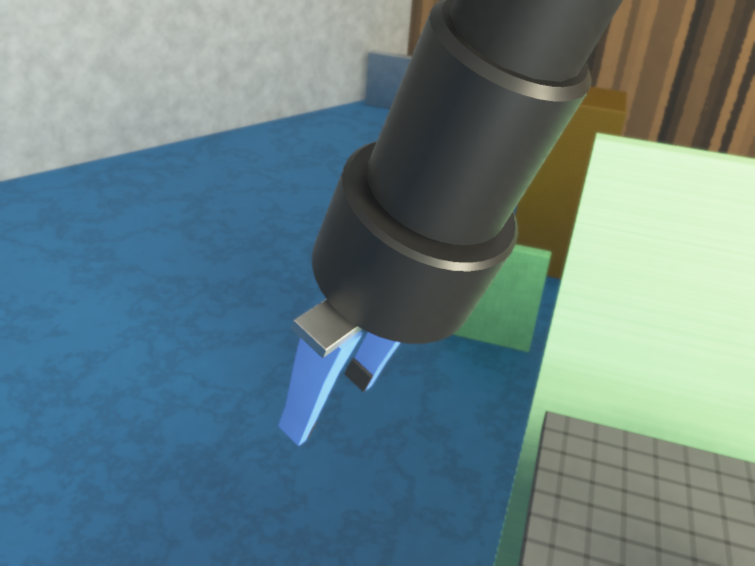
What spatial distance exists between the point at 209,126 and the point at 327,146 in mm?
517

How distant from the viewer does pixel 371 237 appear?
25.9 cm

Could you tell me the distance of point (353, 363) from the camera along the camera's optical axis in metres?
0.39

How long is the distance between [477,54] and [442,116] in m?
0.02

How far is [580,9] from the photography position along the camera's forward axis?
7.98 inches

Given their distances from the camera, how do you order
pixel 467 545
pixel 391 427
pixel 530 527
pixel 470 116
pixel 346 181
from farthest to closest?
pixel 391 427 > pixel 467 545 > pixel 530 527 > pixel 346 181 > pixel 470 116

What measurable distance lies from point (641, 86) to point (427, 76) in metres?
3.01

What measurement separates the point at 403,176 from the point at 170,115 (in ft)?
9.67

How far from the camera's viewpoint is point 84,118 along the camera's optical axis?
9.000 ft

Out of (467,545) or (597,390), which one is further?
(467,545)

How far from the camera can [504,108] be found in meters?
0.22

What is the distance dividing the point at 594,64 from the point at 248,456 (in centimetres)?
231.4

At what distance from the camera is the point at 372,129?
3.36 metres

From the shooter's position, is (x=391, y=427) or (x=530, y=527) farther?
(x=391, y=427)

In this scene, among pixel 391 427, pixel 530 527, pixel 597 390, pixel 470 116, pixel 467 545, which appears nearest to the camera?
pixel 470 116

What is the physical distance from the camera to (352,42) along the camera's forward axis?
3516mm

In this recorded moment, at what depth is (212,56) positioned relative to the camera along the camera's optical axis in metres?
3.01

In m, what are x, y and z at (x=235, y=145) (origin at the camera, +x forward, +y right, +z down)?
(3.074, -0.599, -0.579)

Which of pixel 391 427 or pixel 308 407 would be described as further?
pixel 391 427

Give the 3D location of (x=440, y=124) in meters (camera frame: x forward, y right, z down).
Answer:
(0.230, 0.020, -0.050)

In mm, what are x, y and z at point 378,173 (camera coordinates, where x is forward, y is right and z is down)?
(259, 1, -39)

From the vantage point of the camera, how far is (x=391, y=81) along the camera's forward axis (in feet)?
11.68

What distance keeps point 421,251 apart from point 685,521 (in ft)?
1.69
